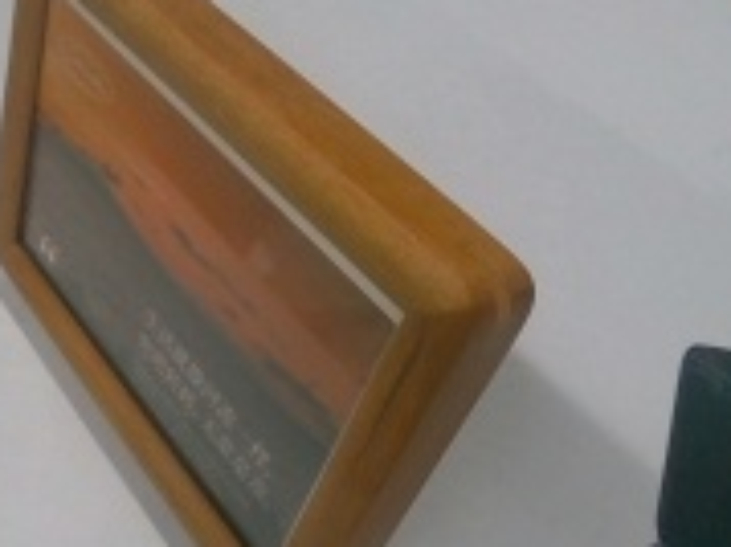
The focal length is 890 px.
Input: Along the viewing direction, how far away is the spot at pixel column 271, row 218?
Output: 19.8 cm
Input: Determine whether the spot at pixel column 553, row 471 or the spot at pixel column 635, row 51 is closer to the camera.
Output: the spot at pixel column 553, row 471
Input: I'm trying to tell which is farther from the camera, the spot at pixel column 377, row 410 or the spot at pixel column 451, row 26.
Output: the spot at pixel column 451, row 26
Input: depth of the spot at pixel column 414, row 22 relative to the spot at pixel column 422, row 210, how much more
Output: 19.9 cm
